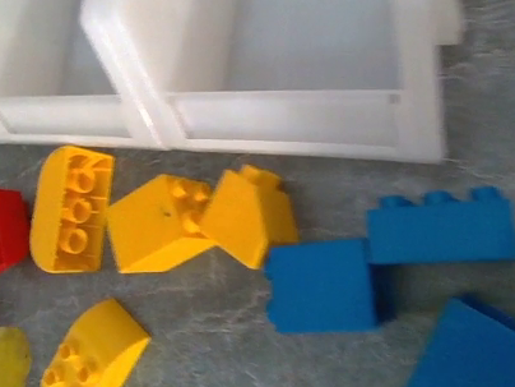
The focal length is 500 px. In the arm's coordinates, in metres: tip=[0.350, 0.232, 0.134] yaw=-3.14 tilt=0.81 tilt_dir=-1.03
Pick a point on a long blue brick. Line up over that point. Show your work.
Long blue brick: pixel (440, 226)
Spot straight below the gripper: (421, 311)
Error right in the image ≈ 0.015 m
Error up in the image ≈ 0.030 m
Image right, in the arm's axes = (cos(yaw), sin(yaw)) = (cos(-3.14), sin(-3.14)) = (-1.000, -0.002)
Image up, in the arm's axes = (-sin(yaw), cos(yaw)) = (0.002, -1.000)
Move = error right × image right + error up × image up = 0.015 × (-1.000, -0.002) + 0.030 × (0.002, -1.000) = (-0.015, -0.030) m
New position = tip + move = (0.350, 0.232) + (-0.015, -0.030) = (0.335, 0.202) m
Length of the move = √((-0.015)² + (-0.030)²) = 0.034 m
Lined up before the move (within 0.02 m)? 0.034 ≥ 0.02, so no
